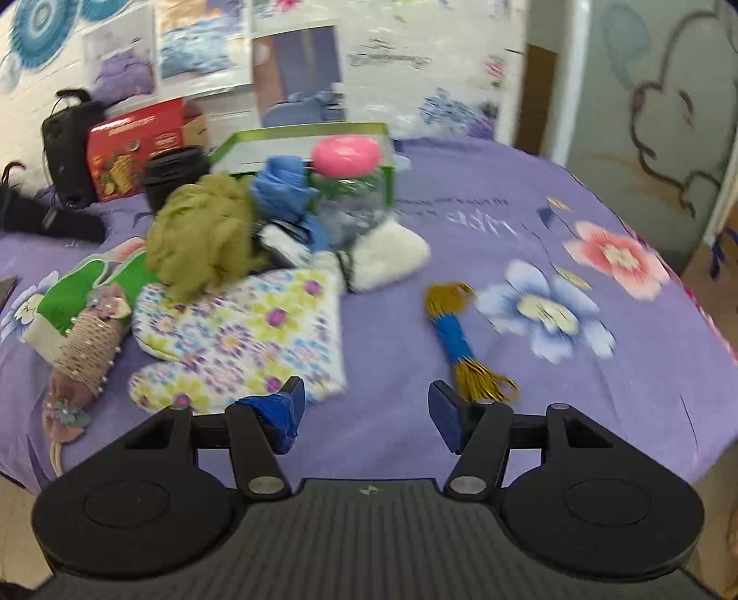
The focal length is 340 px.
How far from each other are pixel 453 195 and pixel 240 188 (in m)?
0.31

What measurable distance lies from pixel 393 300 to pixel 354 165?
0.13 meters

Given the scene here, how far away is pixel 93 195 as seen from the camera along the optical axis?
50.5cm

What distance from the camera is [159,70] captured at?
473mm

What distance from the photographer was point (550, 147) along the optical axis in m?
0.63

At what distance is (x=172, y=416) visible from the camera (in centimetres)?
7.6

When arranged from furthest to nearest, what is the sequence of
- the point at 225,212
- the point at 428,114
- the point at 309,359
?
1. the point at 428,114
2. the point at 225,212
3. the point at 309,359

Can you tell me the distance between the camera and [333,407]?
223mm

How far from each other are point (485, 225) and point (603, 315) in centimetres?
19.1

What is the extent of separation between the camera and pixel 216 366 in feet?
0.71

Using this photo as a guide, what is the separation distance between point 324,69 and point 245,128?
0.20 metres

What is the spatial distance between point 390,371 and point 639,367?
227mm

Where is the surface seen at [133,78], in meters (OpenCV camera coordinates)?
(-0.501, -0.472, 0.473)

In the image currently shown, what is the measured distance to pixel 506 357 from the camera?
0.25m

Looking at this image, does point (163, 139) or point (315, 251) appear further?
point (163, 139)

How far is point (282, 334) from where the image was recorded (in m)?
0.25

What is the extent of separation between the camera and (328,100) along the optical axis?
561 millimetres

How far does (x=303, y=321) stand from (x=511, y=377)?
0.535ft

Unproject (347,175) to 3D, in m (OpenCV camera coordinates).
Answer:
(-0.021, -0.113, 0.291)

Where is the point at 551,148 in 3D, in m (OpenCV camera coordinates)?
(0.397, -0.338, 0.627)

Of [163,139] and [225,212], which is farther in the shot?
[163,139]

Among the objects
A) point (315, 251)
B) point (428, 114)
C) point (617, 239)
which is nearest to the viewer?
point (315, 251)

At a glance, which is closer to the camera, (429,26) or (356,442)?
(356,442)
